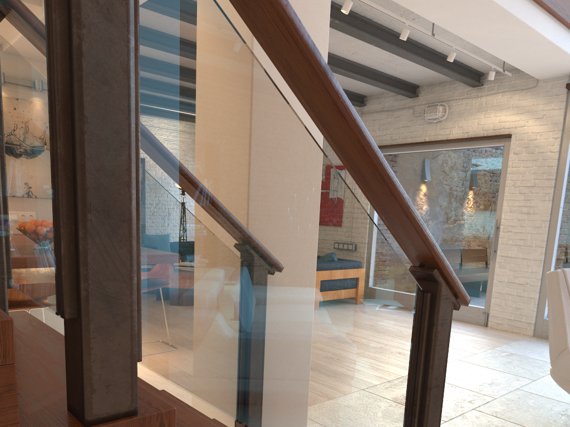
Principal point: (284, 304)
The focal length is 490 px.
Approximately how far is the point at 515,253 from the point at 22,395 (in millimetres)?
5837

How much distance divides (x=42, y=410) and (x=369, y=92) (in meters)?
7.05

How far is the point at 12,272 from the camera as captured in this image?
0.70 m

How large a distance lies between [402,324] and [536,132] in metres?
5.14

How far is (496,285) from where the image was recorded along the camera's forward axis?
19.4 feet

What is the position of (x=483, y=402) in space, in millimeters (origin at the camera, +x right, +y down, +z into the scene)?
(1434, 712, 3506)

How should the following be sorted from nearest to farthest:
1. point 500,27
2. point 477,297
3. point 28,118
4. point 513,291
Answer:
point 28,118
point 500,27
point 513,291
point 477,297

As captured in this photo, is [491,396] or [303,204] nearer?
[303,204]

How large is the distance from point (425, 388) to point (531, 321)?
15.9 feet

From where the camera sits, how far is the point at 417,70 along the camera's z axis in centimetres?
580

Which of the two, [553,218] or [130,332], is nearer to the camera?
[130,332]

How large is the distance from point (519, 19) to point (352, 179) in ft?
12.3

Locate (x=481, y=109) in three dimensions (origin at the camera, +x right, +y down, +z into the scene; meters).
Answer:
(2.37, -2.35, 5.87)

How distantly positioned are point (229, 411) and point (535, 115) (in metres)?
5.78

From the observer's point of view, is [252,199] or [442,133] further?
[442,133]

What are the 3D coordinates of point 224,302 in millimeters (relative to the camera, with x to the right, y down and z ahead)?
(-120, -2, 954)

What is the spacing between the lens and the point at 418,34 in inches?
184

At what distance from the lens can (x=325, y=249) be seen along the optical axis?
1119mm

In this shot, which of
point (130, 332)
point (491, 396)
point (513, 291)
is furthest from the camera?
point (513, 291)

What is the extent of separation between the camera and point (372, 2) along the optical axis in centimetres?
404

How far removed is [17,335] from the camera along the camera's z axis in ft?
4.21

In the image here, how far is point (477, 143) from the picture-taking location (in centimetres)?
598

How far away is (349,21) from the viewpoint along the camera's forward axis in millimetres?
4280
